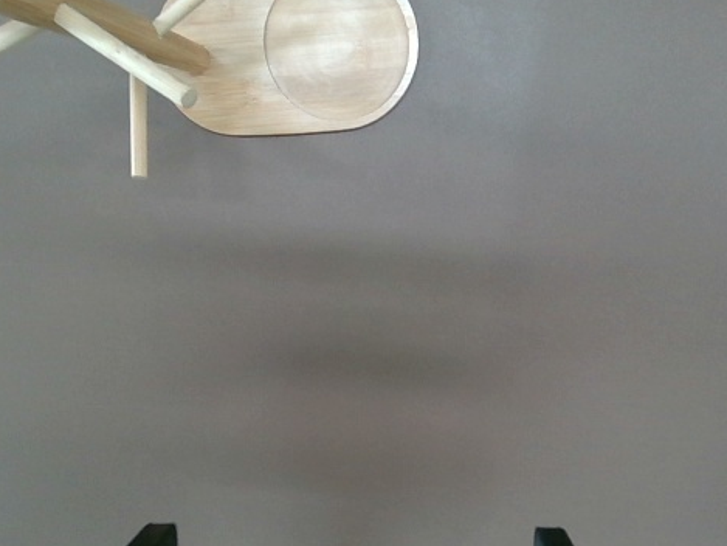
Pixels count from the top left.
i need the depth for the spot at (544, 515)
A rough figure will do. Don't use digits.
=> Six hundred eleven millimetres
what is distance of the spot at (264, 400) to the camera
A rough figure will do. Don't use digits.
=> Five hundred ninety-three millimetres
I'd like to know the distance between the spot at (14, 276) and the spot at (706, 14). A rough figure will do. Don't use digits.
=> Six hundred fifty-two millimetres
